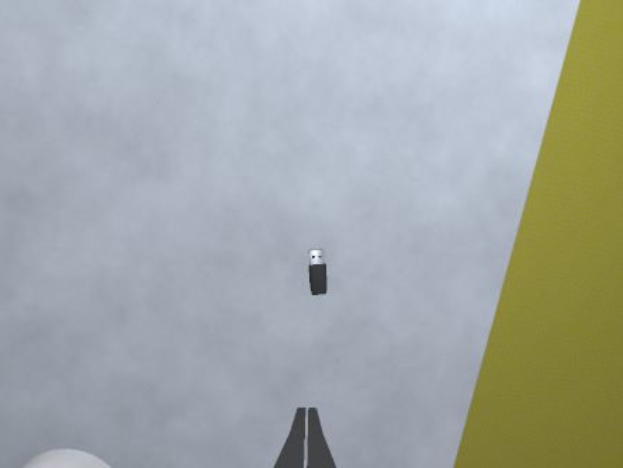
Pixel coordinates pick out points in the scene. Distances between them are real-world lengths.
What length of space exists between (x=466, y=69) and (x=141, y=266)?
30.3 cm

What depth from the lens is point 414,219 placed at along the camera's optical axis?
1.104ft

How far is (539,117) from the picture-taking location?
1.102 ft

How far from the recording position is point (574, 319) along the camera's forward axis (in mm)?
1187

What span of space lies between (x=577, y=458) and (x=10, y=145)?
1.584 metres

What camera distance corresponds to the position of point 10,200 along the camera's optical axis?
32.4 centimetres

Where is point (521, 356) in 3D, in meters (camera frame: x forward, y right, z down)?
(1.187, 0.625, 0.368)

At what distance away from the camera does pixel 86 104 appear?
1.057 feet

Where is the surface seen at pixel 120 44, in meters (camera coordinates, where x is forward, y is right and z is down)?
(0.321, -0.145, -0.142)

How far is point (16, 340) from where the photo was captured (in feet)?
1.082

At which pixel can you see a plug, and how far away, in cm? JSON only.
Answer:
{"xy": [317, 271], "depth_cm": 32.8}

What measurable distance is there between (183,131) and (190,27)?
0.252 ft

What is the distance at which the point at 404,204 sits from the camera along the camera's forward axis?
0.336 metres

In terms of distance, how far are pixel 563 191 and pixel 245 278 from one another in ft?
3.741

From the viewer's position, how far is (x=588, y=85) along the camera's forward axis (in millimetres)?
1150
